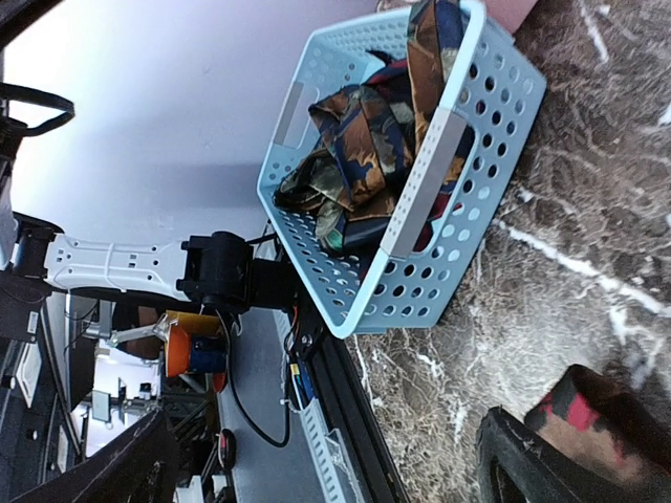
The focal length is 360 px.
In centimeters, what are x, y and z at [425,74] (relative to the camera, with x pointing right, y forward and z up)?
(5.2, 16.7, 9.3)

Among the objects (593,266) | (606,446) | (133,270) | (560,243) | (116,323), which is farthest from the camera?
(116,323)

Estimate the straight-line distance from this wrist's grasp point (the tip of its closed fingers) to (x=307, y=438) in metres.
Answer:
0.330

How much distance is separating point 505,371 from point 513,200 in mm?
107

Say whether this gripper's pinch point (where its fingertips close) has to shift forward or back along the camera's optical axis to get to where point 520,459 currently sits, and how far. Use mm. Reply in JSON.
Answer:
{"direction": "back", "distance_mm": 25}

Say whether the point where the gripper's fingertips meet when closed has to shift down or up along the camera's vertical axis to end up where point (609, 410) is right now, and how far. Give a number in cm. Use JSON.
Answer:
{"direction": "down", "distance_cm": 2.2}

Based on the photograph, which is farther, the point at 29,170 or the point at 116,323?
the point at 116,323

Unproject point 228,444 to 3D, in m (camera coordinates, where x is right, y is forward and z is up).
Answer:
(-0.192, 0.621, -0.379)

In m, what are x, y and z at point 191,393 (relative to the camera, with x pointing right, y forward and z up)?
(-1.358, 3.272, -1.428)

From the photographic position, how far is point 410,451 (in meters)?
0.244

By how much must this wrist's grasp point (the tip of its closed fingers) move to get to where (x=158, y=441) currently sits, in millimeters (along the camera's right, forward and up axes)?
(-46, -12, 0)

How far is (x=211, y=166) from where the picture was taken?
1.846 feet

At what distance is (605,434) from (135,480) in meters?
0.176

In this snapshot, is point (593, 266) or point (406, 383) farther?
point (406, 383)

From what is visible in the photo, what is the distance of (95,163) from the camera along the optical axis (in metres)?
0.493

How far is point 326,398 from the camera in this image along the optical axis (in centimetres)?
36.8

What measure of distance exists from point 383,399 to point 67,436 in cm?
612.0

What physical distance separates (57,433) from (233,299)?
5777 millimetres

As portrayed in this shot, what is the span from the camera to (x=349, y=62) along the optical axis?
0.383 m

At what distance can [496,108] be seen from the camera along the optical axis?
17.5cm

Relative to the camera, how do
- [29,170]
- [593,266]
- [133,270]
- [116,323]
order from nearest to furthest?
[593,266]
[133,270]
[29,170]
[116,323]

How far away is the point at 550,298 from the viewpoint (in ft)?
0.567

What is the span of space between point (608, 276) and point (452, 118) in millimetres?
113

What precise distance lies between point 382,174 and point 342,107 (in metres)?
0.126

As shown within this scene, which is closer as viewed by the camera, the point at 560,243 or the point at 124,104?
the point at 560,243

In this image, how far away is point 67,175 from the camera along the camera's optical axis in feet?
1.586

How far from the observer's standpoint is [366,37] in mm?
296
